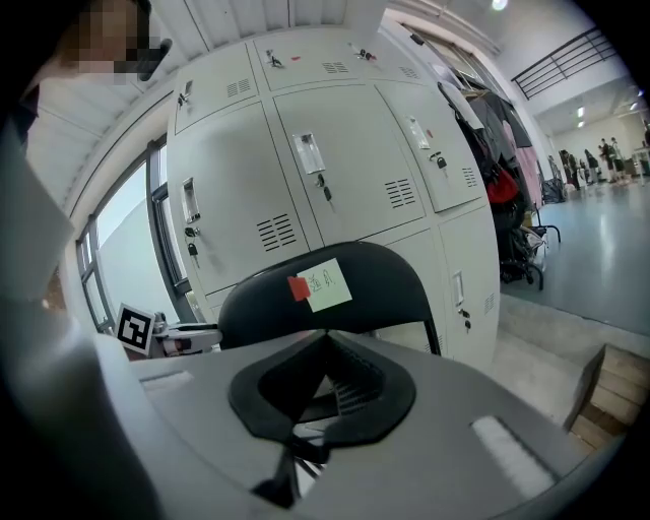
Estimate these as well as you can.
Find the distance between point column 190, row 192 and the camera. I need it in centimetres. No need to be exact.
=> 26 centimetres
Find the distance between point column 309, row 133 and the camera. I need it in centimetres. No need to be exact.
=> 28 centimetres
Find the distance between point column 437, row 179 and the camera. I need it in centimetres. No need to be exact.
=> 32 centimetres
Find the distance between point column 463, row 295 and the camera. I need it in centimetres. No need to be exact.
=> 36 centimetres
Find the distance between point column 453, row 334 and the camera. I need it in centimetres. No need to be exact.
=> 37 centimetres
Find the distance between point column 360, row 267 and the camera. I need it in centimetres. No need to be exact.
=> 26 centimetres
